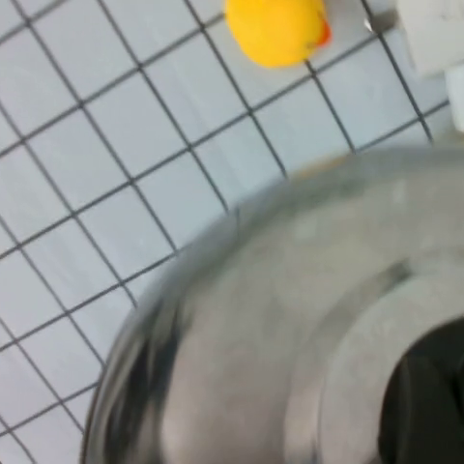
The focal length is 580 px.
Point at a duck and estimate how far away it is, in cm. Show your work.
Location: (274, 29)
Edges: (231, 33), (331, 33)
Size in the image = 331 − 231 = 100 px
Physical size ≈ 5.1 cm
Distance = focal length × physical size ÷ size in the image = 580 × 5.1 ÷ 100 = 29.6 cm
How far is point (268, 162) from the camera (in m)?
0.341
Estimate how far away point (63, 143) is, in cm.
34.3
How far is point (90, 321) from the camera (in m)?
0.374
